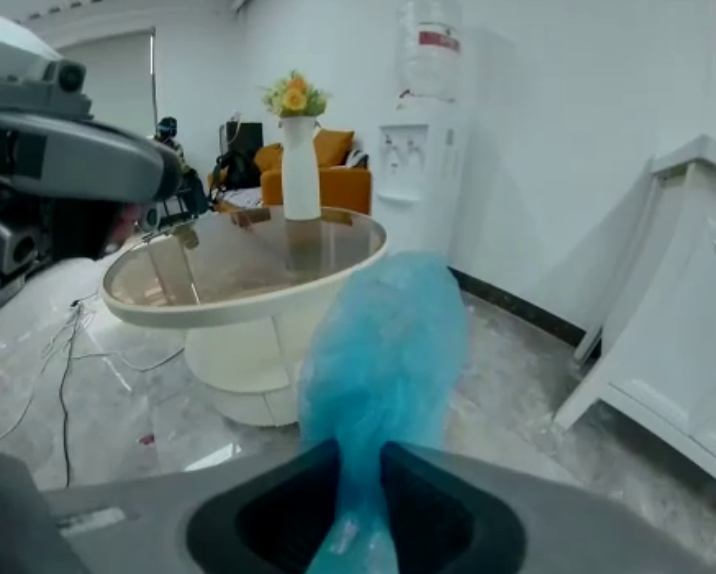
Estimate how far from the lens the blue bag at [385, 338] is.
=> It's roughly 10.2 centimetres from the lens.
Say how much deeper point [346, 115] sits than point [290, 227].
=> 98.2 centimetres farther.
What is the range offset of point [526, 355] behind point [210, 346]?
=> By about 26.9 centimetres.
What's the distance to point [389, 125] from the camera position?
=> 95.4 centimetres.
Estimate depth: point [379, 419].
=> 9.5 centimetres, roughly.
